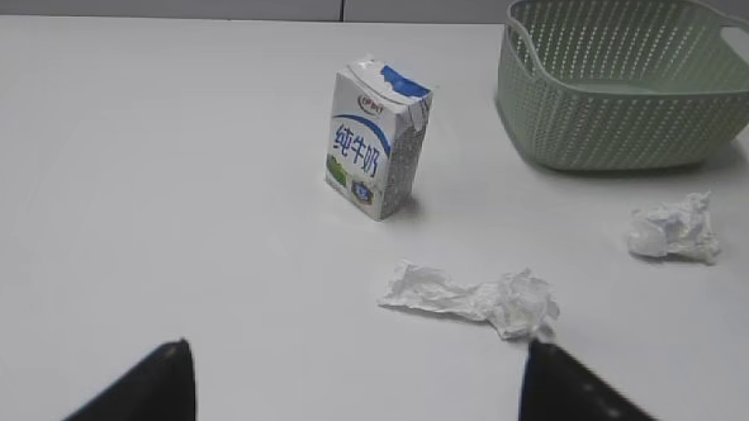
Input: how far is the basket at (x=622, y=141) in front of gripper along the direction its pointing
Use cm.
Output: 37.3 centimeters
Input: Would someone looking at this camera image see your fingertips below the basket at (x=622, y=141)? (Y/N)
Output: Y
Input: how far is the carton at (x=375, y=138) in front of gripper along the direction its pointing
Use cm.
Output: 28.4 centimeters
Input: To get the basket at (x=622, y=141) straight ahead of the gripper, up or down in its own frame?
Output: down
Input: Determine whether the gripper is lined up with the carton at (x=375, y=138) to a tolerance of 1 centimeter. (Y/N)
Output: N
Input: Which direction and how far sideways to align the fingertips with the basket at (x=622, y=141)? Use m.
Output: 0.210 meters right
